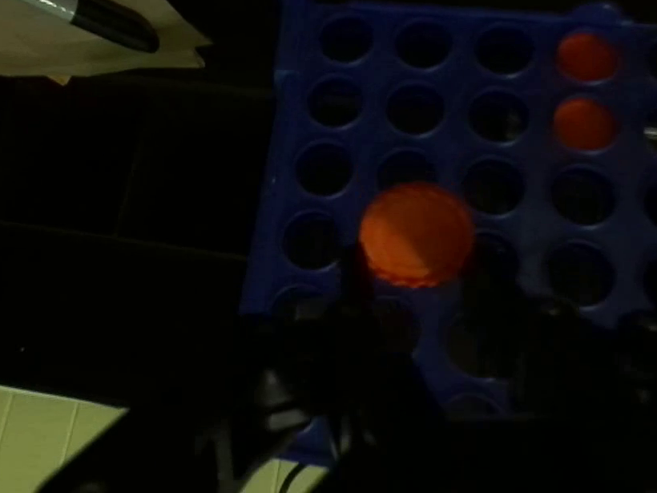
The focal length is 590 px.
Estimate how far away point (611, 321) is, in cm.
21.6
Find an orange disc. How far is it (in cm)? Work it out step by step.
Pixel: (582, 119)
Edges: (554, 123), (616, 123)
Size in the image = 616 - 554 = 62 px
Real size ≈ 2.4 cm
Distance = focal length * real size / size in the image = 590 * 2.4 / 62 = 22.8 cm
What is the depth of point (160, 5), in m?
0.323
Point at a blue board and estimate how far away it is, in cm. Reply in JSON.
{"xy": [422, 89], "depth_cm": 25.1}
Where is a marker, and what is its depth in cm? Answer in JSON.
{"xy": [83, 9], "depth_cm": 31.5}
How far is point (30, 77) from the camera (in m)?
0.494
